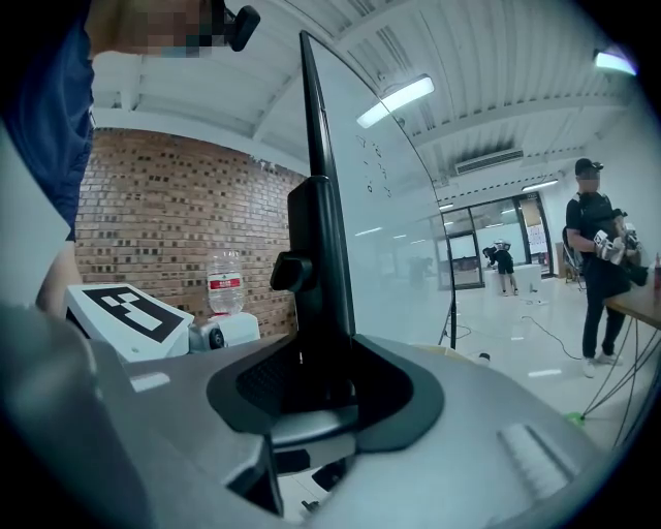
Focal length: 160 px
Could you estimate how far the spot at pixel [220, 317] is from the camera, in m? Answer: Looks like 0.715 m.
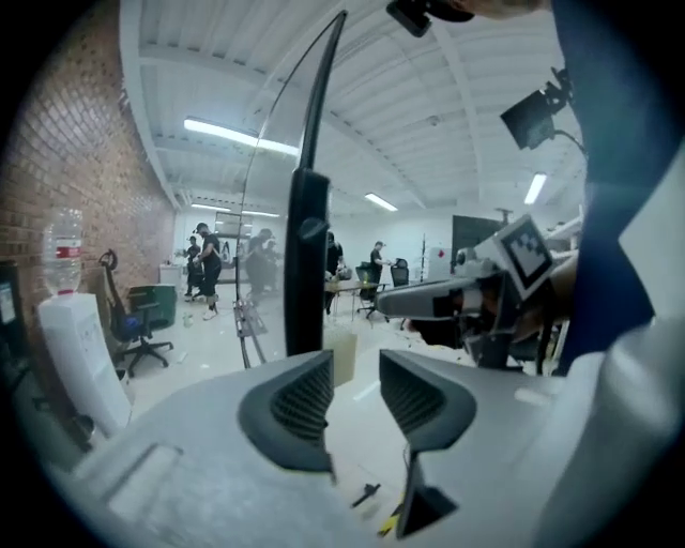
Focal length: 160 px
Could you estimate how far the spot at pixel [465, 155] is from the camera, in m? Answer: Looks like 1.573 m.
